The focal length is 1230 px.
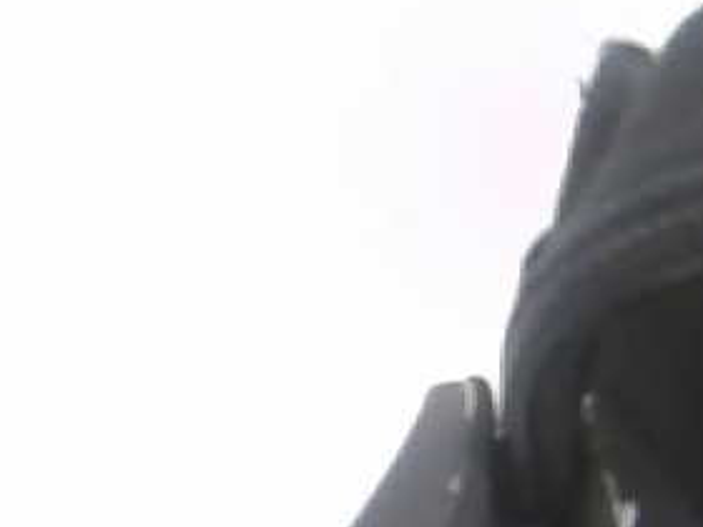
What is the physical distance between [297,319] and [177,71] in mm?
132

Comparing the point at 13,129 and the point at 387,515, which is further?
the point at 13,129

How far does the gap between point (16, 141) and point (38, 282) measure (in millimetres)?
69

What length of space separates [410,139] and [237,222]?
0.065 meters

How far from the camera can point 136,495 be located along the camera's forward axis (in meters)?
0.323

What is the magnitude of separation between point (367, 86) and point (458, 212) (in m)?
0.073

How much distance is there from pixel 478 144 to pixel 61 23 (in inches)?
6.69

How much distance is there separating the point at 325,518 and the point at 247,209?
11.6cm

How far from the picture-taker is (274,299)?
364mm

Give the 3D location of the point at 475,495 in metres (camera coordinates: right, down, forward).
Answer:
(0.009, 0.018, 0.095)

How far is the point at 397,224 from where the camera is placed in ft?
1.253

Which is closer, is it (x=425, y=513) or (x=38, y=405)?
(x=425, y=513)

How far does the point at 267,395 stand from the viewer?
0.340m

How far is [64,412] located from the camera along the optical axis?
0.343m

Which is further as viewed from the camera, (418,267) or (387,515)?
(418,267)

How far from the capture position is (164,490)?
32.3cm

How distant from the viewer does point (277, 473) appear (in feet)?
1.059

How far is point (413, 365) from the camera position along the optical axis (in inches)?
13.51

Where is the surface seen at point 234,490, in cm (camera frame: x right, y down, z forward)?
(-2.8, 5.6, 32.0)

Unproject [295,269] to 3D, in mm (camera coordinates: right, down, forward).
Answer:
(-17, 2, 372)

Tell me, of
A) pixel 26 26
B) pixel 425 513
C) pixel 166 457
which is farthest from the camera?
pixel 26 26

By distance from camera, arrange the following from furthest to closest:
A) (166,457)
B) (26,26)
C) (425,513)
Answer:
(26,26), (166,457), (425,513)

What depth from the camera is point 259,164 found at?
0.408 meters
